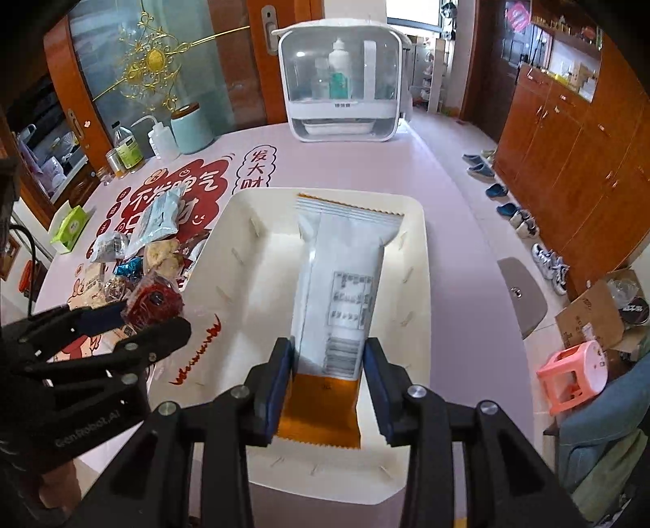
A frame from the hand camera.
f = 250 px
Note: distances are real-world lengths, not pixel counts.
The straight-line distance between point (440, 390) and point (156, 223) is 50 cm.
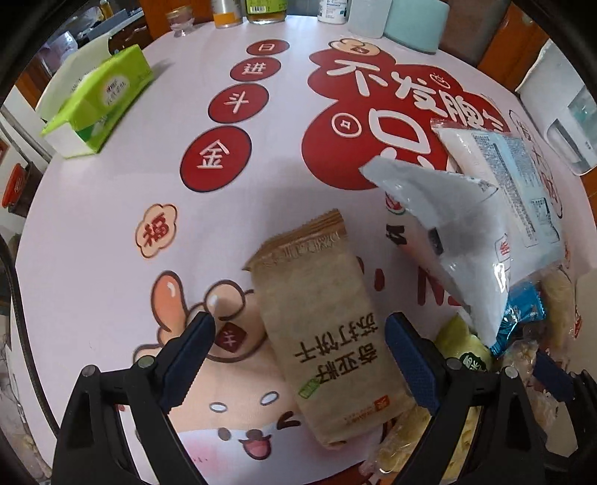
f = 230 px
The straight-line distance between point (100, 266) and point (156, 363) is 12 cm.
